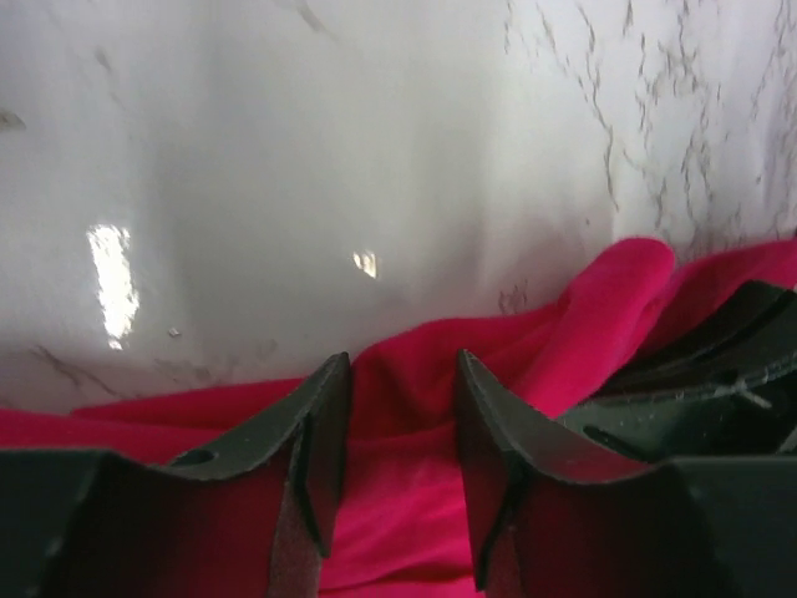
[request] What's the spacing between the jaw tips and the cloth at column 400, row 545? Report lengths in centimeters.
[reply] approx. 7.1 cm
